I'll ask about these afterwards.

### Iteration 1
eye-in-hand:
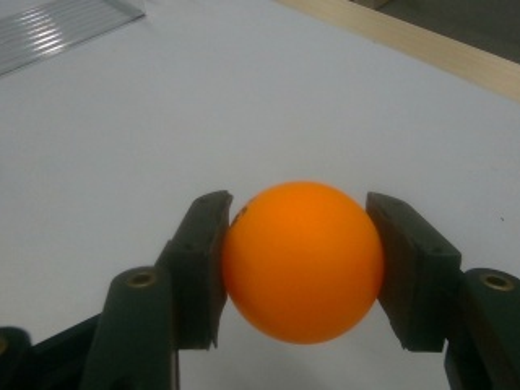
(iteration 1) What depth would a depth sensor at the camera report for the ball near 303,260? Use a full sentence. Relative to the camera, the ball near 303,260 sits at a depth of 73mm.

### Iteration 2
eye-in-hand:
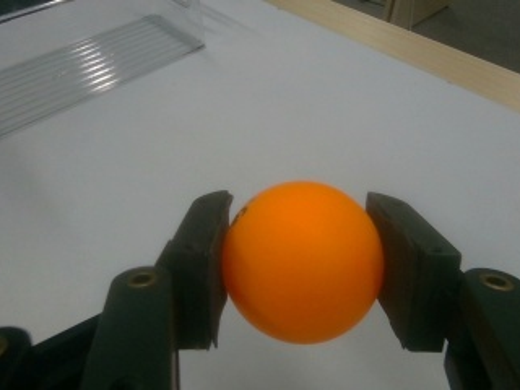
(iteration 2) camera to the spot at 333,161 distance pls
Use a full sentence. From the lens, the spot at 333,161 is about 237mm away.
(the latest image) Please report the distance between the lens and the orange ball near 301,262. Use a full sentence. The orange ball near 301,262 appears at a camera distance of 73mm.

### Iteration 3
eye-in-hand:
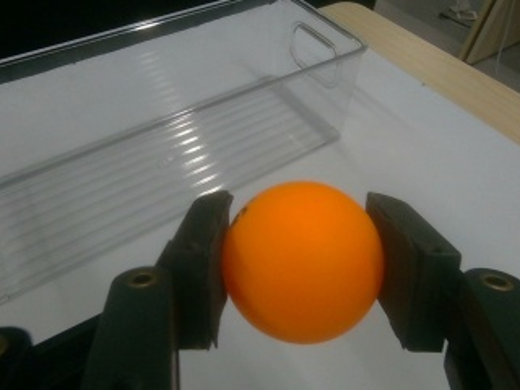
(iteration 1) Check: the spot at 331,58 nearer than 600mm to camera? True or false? True
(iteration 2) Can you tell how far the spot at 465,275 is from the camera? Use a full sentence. The picture puts the spot at 465,275 at a depth of 67mm.
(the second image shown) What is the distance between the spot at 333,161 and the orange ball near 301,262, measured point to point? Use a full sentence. The spot at 333,161 and the orange ball near 301,262 sit about 173mm from each other.
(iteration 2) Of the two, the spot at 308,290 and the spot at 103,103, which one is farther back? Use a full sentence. Between the spot at 308,290 and the spot at 103,103, the one lying at greater depth is the spot at 103,103.
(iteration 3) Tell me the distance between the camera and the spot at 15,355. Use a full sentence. The spot at 15,355 is at a depth of 53mm.
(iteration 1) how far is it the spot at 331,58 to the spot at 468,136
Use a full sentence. The spot at 331,58 and the spot at 468,136 are 128mm apart.
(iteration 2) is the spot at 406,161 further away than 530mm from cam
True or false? False
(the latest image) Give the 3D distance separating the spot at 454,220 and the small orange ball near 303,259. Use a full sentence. Between the spot at 454,220 and the small orange ball near 303,259, the distance is 186mm.
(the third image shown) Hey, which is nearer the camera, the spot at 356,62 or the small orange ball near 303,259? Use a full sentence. Of the spot at 356,62 and the small orange ball near 303,259, nearest the camera position is the small orange ball near 303,259.
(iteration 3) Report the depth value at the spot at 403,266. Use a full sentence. By my estimate, the spot at 403,266 is 74mm from the camera.
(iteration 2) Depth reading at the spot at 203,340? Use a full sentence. The depth of the spot at 203,340 is 72mm.
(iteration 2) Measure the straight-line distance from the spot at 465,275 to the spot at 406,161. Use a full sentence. The spot at 465,275 and the spot at 406,161 sit about 183mm from each other.
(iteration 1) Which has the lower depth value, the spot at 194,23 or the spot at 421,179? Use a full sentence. Checking the spot at 194,23 against the spot at 421,179, the one with less depth is the spot at 421,179.
